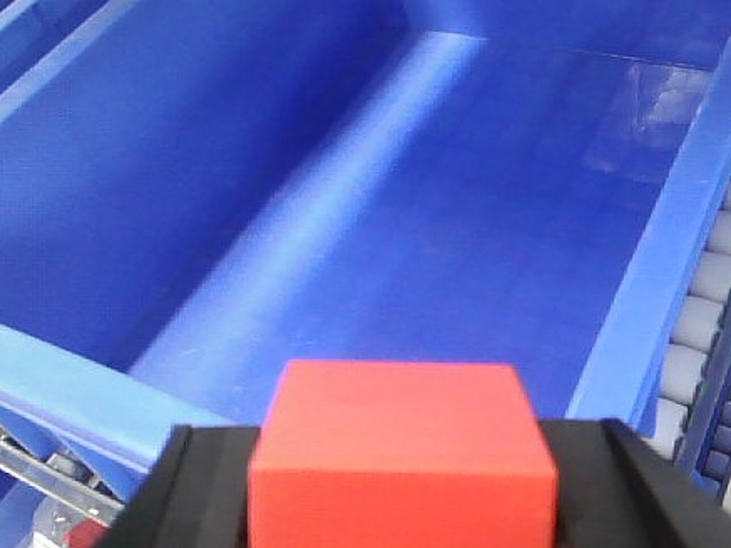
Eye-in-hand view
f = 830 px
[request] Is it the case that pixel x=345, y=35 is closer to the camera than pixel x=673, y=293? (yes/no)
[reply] No.
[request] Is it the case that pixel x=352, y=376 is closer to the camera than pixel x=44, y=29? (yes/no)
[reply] Yes.
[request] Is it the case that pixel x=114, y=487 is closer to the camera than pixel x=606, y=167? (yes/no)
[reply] Yes.
